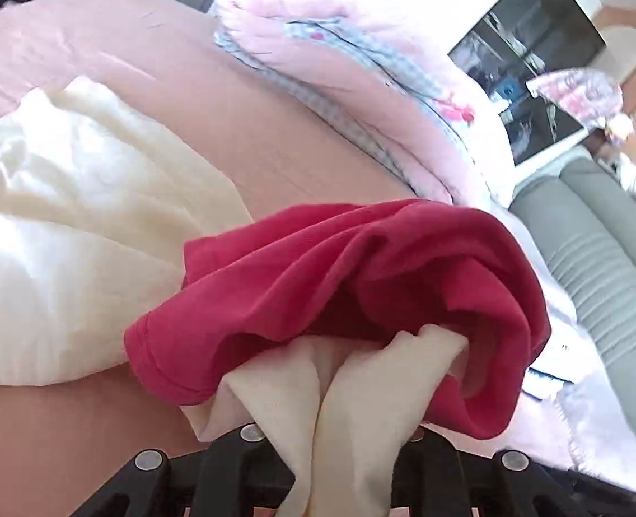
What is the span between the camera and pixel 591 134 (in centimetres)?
143.8

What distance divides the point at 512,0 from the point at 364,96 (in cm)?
191.7

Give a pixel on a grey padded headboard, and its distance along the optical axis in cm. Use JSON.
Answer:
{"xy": [614, 256], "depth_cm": 100.8}

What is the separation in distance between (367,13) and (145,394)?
816mm

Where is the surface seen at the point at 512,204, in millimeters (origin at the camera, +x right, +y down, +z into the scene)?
(983, -284, 1554)

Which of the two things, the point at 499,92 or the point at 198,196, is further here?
the point at 499,92

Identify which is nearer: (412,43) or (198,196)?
(198,196)

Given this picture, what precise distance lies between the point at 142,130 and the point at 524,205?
167.2 centimetres

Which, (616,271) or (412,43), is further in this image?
(616,271)

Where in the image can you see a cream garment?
(43, 239)

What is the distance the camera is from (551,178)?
4.795ft

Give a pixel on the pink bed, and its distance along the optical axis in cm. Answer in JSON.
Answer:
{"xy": [251, 116], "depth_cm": 57.8}

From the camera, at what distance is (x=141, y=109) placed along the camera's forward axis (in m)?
0.402

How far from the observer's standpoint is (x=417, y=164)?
79.3cm

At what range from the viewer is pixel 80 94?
342 millimetres

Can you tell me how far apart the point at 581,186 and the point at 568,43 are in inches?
52.02

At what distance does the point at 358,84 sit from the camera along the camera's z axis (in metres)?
0.706

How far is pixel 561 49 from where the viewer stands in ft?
5.415

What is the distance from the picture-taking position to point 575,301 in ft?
3.468

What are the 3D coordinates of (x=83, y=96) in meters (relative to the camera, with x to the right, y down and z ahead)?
(-0.309, -0.214, 0.341)
